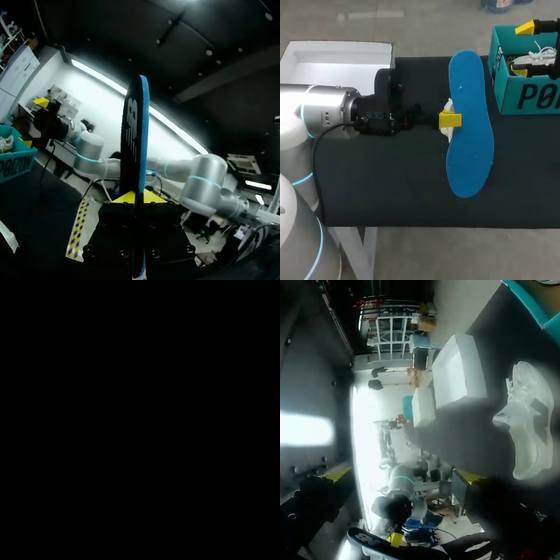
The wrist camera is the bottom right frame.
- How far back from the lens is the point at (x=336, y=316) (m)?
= 2.421
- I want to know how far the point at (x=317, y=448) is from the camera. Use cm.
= 290.5
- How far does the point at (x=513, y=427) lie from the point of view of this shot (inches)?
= 10.3
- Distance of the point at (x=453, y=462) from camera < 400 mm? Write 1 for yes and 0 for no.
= 0
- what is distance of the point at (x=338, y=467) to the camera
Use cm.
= 362.6
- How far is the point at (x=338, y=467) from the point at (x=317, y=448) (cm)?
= 105.6
